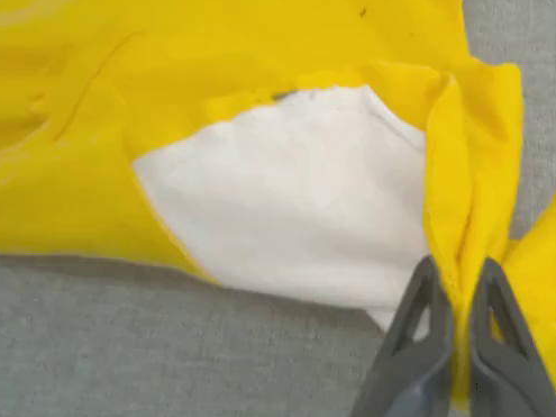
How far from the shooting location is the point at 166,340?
6.40 inches

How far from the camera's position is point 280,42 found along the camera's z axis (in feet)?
0.68

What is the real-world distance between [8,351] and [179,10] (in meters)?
0.13

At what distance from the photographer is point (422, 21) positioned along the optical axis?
192mm

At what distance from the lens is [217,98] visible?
198mm

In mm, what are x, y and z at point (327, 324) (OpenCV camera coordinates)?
(13, 31, 149)

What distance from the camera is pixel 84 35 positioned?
22.6 cm

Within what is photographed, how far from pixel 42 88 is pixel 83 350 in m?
0.10

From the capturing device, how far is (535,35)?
18.1 cm

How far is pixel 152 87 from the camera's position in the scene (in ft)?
0.67

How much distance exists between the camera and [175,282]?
17.1 centimetres

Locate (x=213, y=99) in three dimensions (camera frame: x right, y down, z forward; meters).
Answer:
(-0.020, -0.036, 0.198)

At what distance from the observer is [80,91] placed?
212 millimetres

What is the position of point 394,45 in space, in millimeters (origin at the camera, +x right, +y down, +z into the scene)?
(40, -57, 192)
